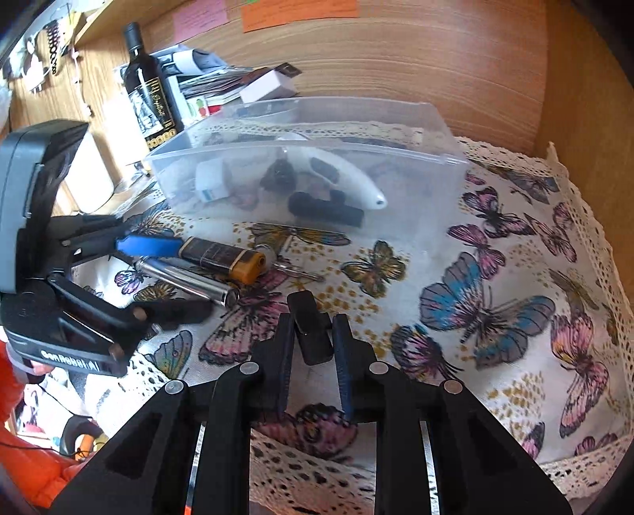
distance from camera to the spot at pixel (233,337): 0.132 m.
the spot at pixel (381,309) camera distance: 0.136 m.
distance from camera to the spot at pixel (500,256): 0.149 m.
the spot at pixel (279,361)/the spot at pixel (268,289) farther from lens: The spot at pixel (268,289).
